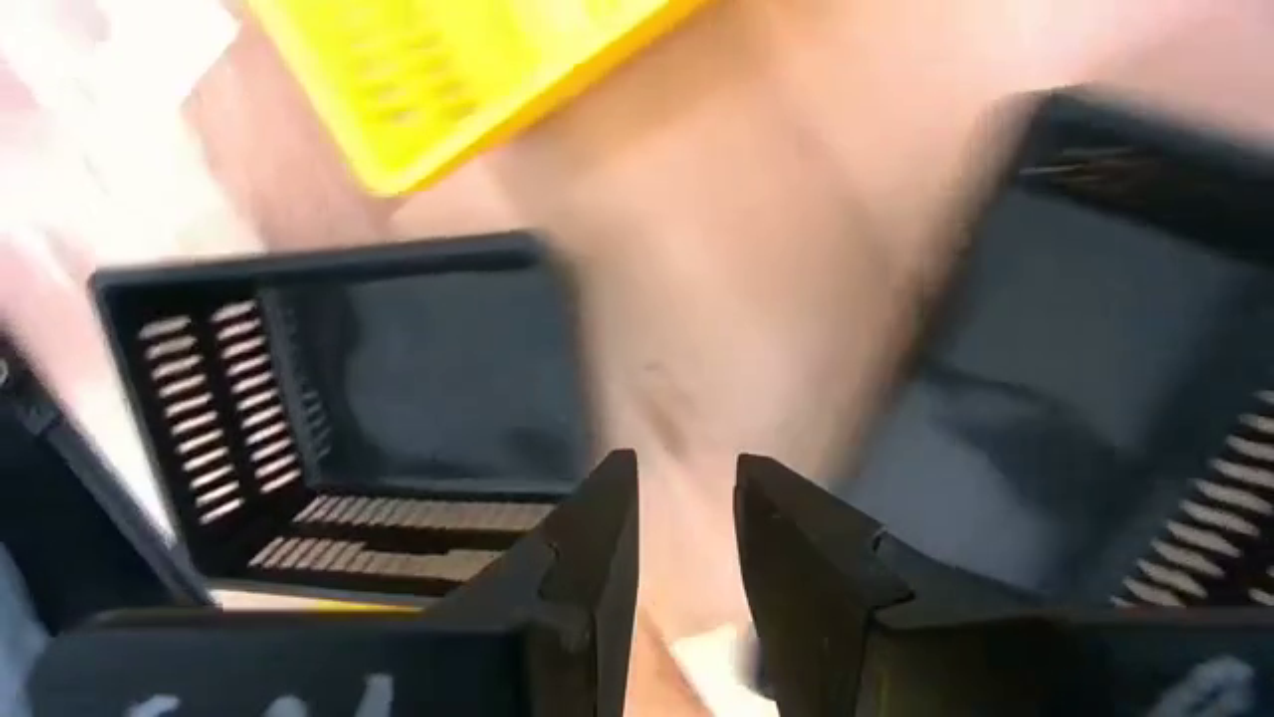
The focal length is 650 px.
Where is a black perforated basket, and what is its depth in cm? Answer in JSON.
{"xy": [351, 379], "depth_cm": 24.9}
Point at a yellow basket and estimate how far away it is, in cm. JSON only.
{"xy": [430, 76], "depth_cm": 19.3}
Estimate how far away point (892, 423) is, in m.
0.203
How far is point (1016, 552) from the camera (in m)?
0.205
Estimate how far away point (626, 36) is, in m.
0.146
